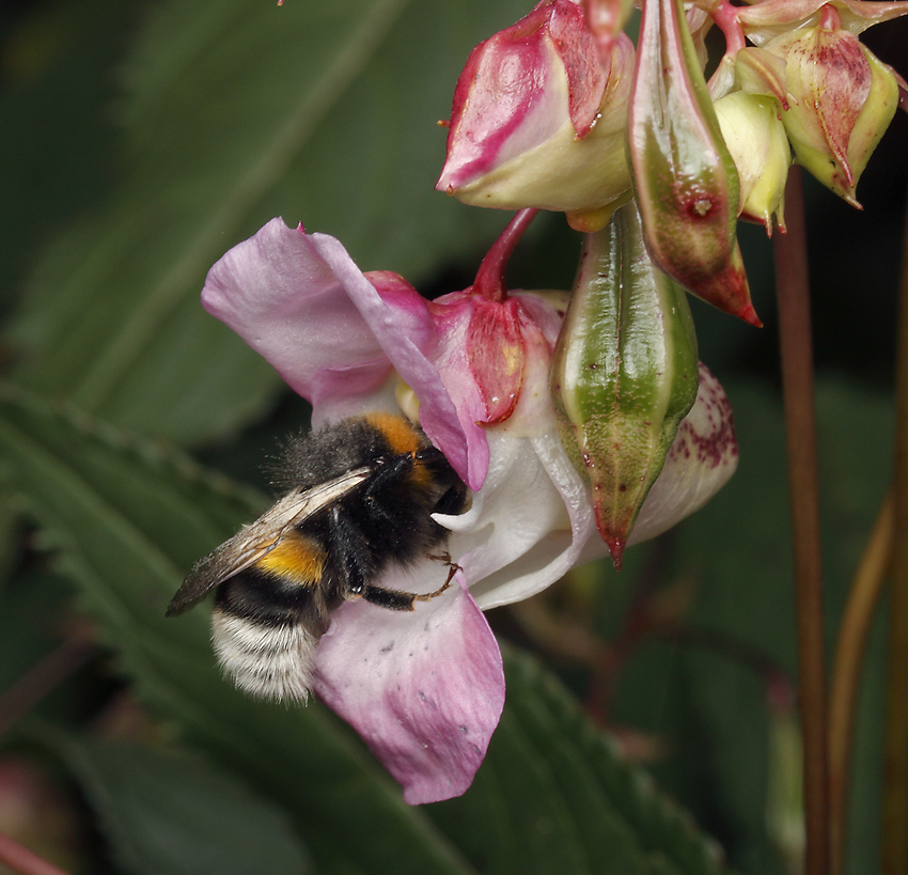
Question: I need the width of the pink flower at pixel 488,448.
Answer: I'd estimate 2.6 centimetres.

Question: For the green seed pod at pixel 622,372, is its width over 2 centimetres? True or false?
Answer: False.

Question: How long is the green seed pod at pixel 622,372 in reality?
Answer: Roughly 2.0 centimetres.

